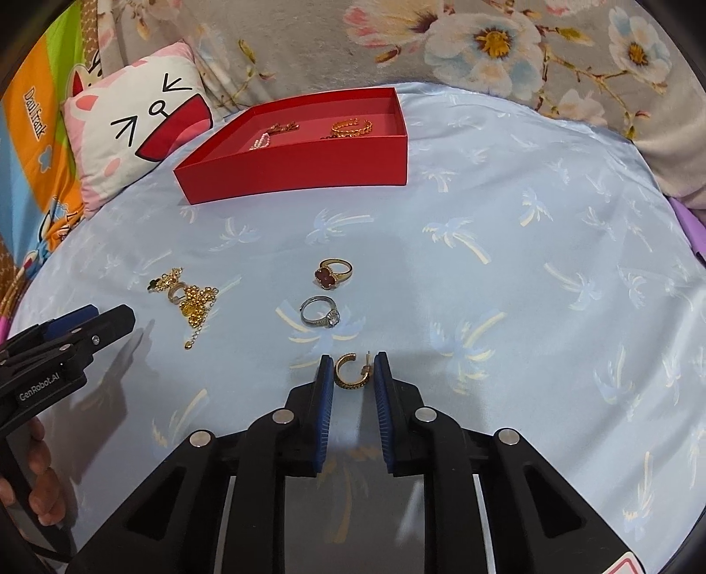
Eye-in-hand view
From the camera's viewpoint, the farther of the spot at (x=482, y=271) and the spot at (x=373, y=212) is the spot at (x=373, y=212).
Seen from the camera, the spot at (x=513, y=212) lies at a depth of 0.20 metres.
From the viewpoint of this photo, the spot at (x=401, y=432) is 0.07 metres away.
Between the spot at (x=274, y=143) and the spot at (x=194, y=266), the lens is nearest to the spot at (x=194, y=266).
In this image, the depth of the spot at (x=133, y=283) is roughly 0.19 metres.
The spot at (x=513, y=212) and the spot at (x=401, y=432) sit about 0.21 metres from each other.
